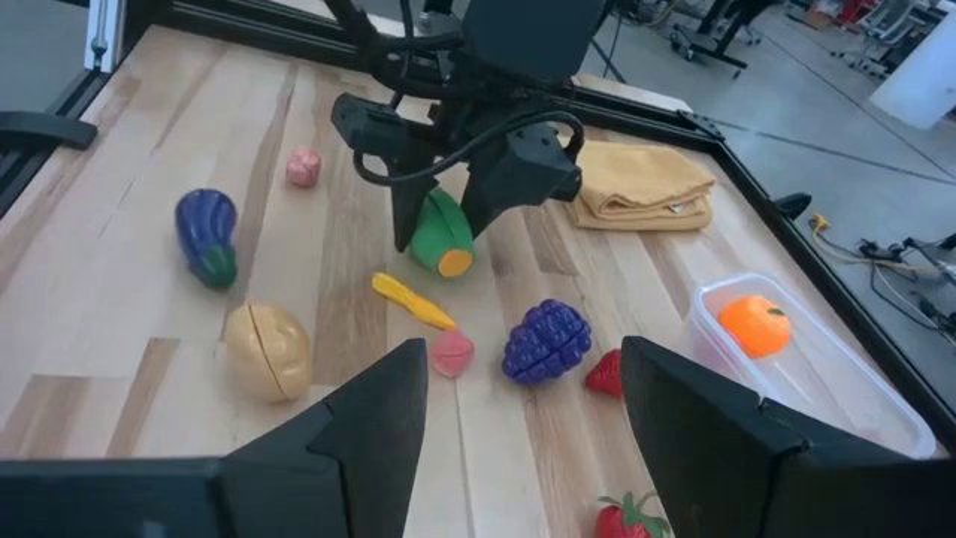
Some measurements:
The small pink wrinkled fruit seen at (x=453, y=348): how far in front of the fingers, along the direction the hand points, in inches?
approximately 7.0 inches
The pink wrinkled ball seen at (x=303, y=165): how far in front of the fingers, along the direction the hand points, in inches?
approximately 11.6 inches
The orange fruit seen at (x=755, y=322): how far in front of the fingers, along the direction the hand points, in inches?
approximately 10.2 inches
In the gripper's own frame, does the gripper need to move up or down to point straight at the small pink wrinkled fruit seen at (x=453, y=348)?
down
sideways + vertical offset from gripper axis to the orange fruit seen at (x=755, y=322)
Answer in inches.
right 8.4 inches / down 4.7 inches
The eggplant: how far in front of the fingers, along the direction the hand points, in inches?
approximately 8.2 inches
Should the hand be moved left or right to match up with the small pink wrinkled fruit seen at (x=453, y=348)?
left
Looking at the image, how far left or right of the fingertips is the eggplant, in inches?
left 7.4 inches
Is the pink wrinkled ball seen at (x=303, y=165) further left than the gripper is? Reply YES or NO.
YES
